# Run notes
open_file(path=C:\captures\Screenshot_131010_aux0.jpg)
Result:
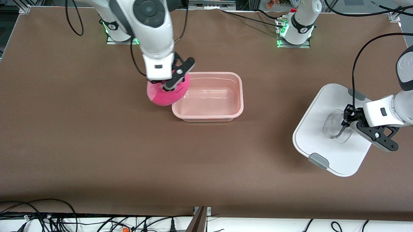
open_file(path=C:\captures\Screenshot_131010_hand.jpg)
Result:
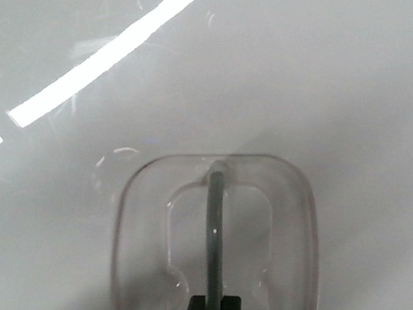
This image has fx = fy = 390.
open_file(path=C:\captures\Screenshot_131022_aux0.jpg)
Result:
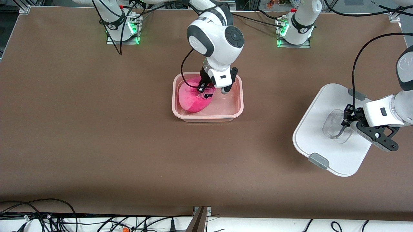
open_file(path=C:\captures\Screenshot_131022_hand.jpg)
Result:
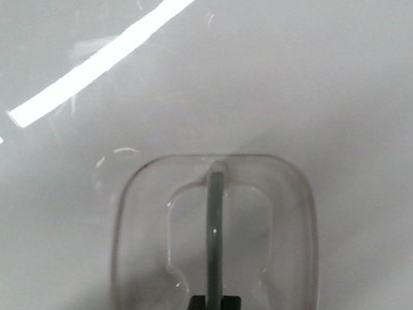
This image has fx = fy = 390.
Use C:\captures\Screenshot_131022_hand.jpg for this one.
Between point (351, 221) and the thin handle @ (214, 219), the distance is 72 mm.
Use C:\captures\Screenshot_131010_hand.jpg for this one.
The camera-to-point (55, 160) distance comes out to 170 mm.
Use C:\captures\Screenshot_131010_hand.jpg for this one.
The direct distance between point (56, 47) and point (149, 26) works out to 38 mm.
